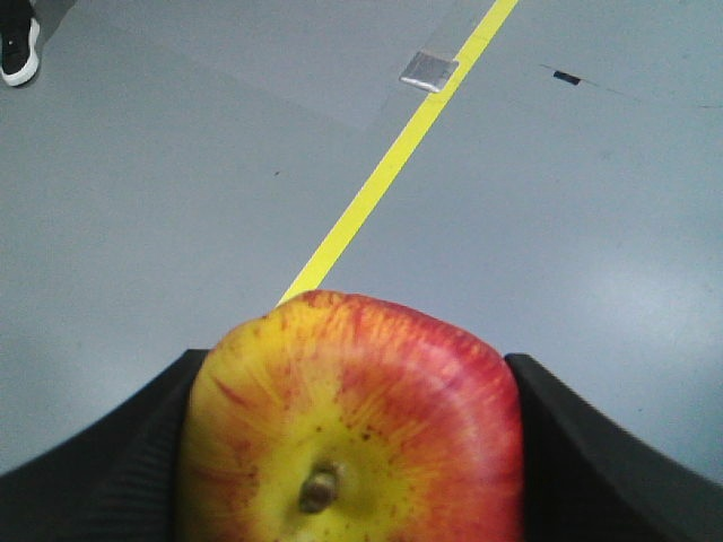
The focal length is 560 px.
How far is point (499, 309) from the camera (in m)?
1.17
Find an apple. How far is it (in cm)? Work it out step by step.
Location: (350, 417)
Edges: (186, 416), (520, 416)
Size in the image = 520 − 186 = 334 px
Actual size ≈ 6.0 cm
Distance from the camera = focal length × actual size ÷ size in the image = 560 × 6.0 ÷ 334 = 10.1 cm
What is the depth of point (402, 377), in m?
0.10
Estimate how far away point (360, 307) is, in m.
0.11
